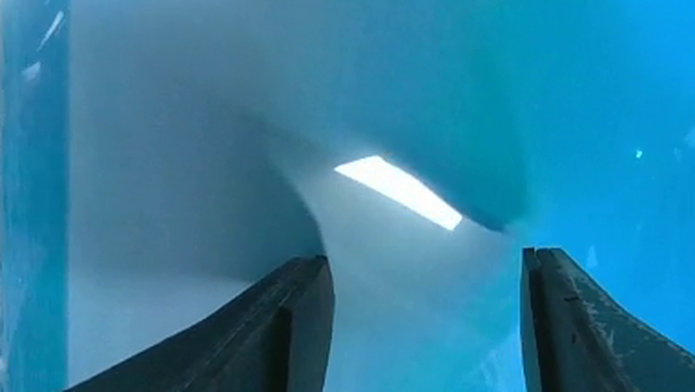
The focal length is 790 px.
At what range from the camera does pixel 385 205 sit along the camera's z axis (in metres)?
0.154

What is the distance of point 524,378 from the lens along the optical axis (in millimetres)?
180

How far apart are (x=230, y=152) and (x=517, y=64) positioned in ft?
0.175

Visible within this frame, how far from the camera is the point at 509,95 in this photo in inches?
5.74

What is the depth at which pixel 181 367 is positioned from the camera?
9.2 centimetres

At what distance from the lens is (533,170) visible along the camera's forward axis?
0.154 m

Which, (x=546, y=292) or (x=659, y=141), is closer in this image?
(x=546, y=292)

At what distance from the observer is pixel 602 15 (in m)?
0.135

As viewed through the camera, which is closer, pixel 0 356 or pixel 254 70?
pixel 254 70

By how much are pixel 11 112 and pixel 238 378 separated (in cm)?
6.3

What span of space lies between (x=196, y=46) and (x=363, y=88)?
0.030 metres

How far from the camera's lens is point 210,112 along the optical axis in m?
0.136

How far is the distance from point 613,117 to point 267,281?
2.93 inches

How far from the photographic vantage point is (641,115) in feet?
0.491

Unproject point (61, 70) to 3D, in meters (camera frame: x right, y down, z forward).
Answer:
(-0.044, -0.020, 0.129)

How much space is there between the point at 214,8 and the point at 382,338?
0.078 m

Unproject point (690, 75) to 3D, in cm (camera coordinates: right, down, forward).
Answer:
(6.8, -2.4, 14.6)

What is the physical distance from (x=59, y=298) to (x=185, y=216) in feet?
0.089

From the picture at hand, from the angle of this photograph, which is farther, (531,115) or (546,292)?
(531,115)

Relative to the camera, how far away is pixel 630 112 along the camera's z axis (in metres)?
0.149

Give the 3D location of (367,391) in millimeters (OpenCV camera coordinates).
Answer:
(5, 42, 174)
